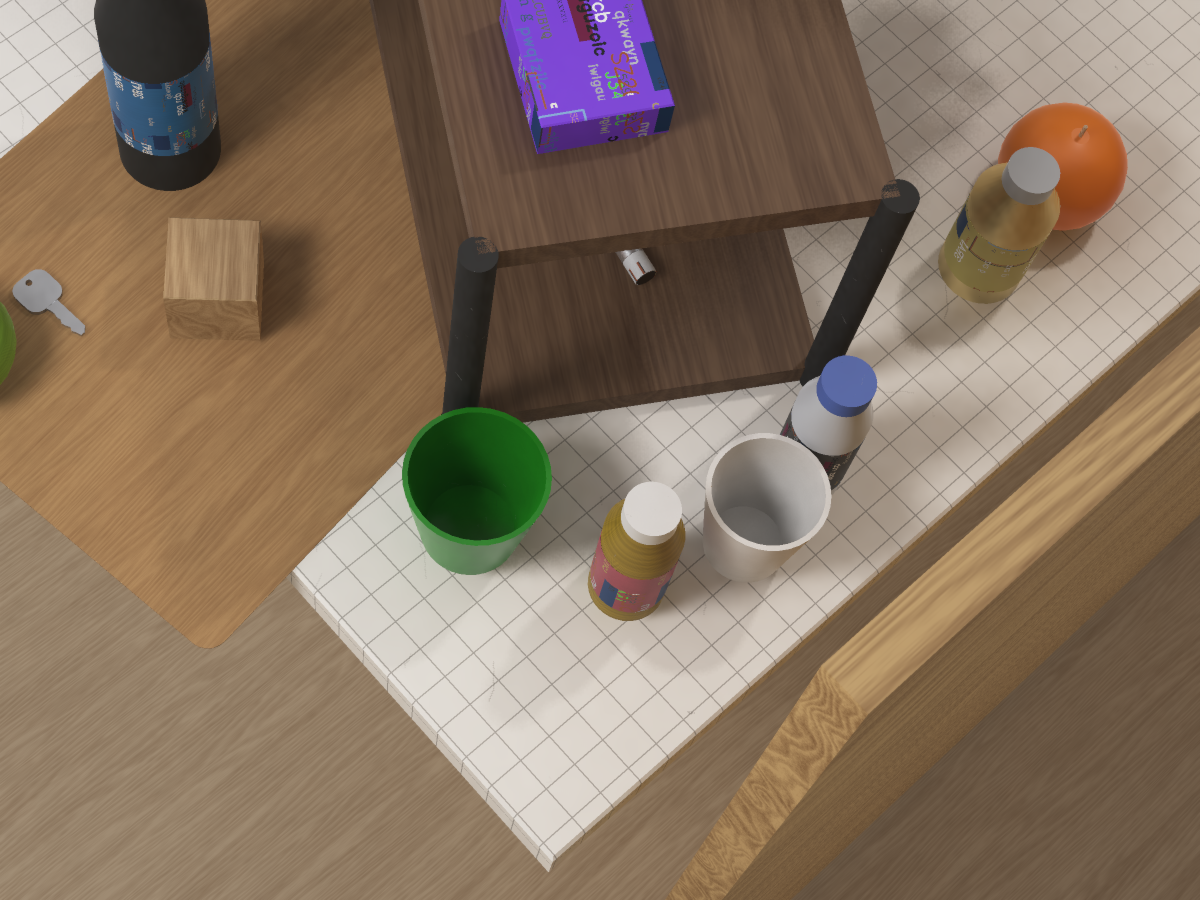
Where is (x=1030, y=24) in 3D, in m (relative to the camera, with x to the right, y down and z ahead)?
(0.277, -0.274, 1.381)

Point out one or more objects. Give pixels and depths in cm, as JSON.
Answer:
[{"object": "key", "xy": [45, 299], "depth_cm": 122.5}, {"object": "bottle", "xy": [834, 414], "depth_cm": 113.3}]

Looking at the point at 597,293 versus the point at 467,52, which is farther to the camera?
the point at 597,293

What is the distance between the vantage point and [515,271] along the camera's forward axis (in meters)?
1.249

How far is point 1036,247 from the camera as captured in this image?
4.066 feet

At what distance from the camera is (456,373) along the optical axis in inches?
44.54

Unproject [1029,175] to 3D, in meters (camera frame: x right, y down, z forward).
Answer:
(0.241, -0.154, 1.200)

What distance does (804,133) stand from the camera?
1.076 metres

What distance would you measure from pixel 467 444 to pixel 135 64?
0.270 meters

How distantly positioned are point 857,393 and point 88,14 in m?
0.538

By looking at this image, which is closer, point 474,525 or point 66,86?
point 474,525

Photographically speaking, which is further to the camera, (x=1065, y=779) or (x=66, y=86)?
(x=1065, y=779)

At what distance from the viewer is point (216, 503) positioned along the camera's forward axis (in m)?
1.191

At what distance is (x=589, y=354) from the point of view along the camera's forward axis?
1233 mm

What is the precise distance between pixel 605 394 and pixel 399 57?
0.827 ft

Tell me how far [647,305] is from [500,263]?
0.221 metres

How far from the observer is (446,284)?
1.241 m

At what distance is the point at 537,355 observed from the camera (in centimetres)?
122.9
